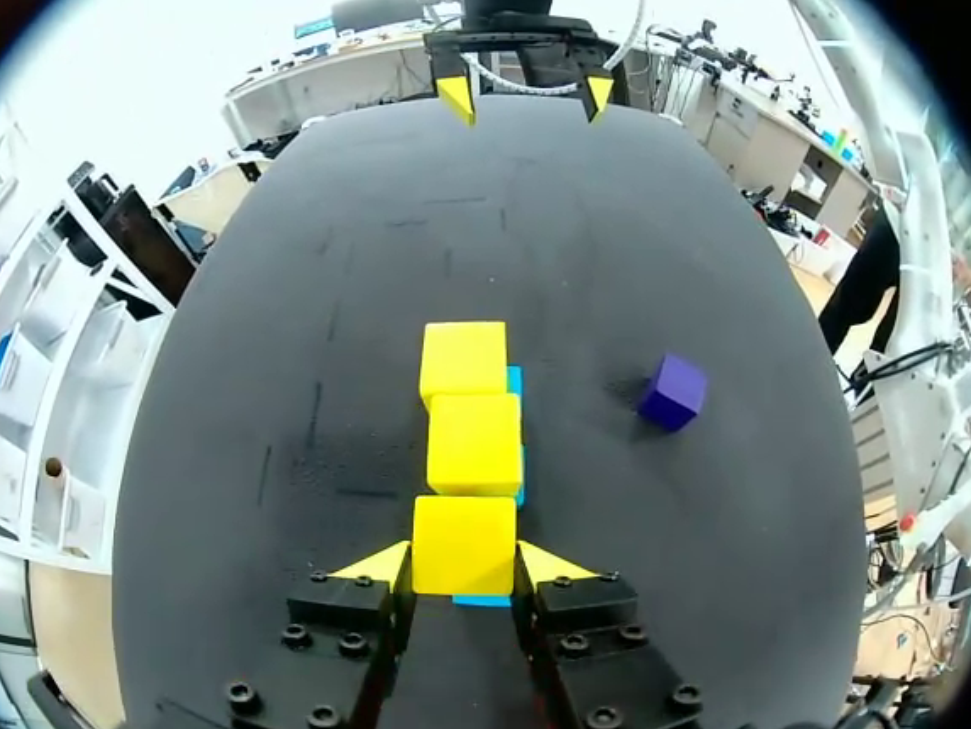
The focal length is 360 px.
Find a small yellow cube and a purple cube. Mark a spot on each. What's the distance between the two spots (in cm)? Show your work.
Small yellow cube: at (473, 445), depth ≈ 11.2 cm
Purple cube: at (673, 399), depth ≈ 17.5 cm
Gap across the image ≈ 11.6 cm
Depth gap = 17.5 - 11.2 = 6.3 cm
Total distance = sqrt(gap across the image^2 + depth gap^2) = sqrt(11.6^2 + 6.3^2) = 13.2 cm
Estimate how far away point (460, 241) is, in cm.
27.4
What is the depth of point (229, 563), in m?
0.186
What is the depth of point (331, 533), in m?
0.192
